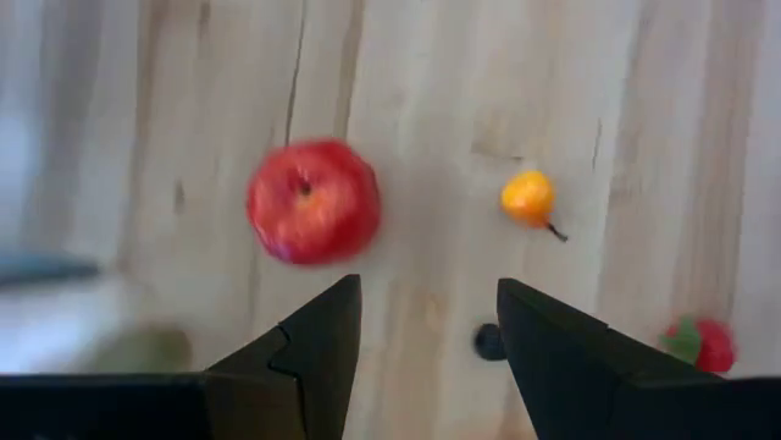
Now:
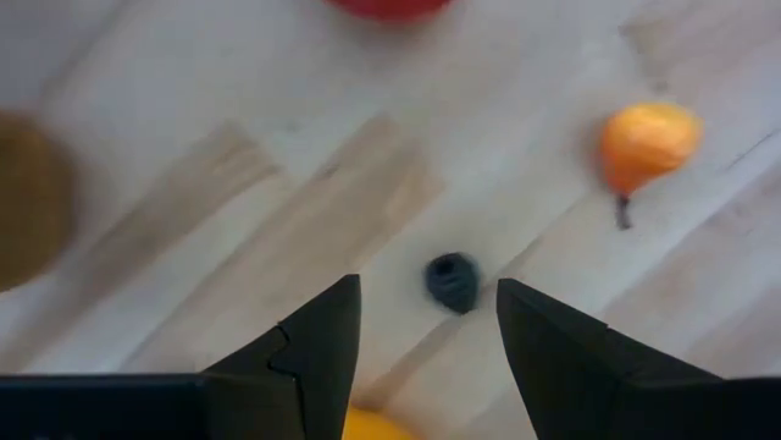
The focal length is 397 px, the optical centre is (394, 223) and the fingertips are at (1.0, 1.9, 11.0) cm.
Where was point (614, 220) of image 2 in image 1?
[556, 238]
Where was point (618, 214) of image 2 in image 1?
[555, 234]
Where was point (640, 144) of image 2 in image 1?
[522, 205]
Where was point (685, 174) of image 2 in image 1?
[573, 185]
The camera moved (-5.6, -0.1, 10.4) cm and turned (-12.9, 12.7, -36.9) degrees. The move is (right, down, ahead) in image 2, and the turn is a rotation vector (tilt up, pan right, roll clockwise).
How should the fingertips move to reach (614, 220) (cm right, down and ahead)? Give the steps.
In image 1: (556, 238)
Lens distortion: small
Without the rotation = (556, 238) rotated by (12.9, -12.7, 36.9) degrees = (454, 218)
Shift in x = 454 − 614 = -160 px
Pixels from centre = 454 − 394 = 60 px
Depth = (focal length × move right − pixels from centre × move ahead) / shift = (397 × (-5.6) − 60 × 10.4) / (-160) = (-2223.2 − 624) / (-160) = -2847.2 / (-160) = 17.8 cm
Right of the camera = (x − centre x) × depth / focal length = (614 − 394) × 17.8 / 397 = 9.9 cm
Down from the camera = (y − centre y) × depth / focal length = (220 − 223) × 17.8 / 397 = -0.1 cm
Offset = (right, down, depth) − fingertips = (9.9, -0.1, 17.8) − (1.0, 1.9, 11.0) = (8.9, -2.0, 6.8) cm
Between the fingers? no
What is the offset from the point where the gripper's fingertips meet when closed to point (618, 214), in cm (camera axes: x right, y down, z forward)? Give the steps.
In image 1: (555, 234)
Lens distortion: small
Without the rotation = (555, 234) rotated by (12.9, -12.7, 36.9) degrees = (455, 214)
Shift in x = 455 − 618 = -163 px
Pixels from centre = 455 − 394 = 61 px
Depth = (focal length × move right − pixels from centre × move ahead) / shift = (397 × (-5.6) − 61 × 10.4) / (-163) = (-2223.2 − 634.4) / (-163) = -2857.6 / (-163) = 17.5 cm
Right of the camera = (x − centre x) × depth / focal length = (618 − 394) × 17.5 / 397 = 9.9 cm
Down from the camera = (y − centre y) × depth / focal length = (214 − 223) × 17.5 / 397 = -0.4 cm
Offset = (right, down, depth) − fingertips = (9.9, -0.4, 17.5) − (1.0, 1.9, 11.0) = (8.9, -2.3, 6.5) cm
Between the fingers? no
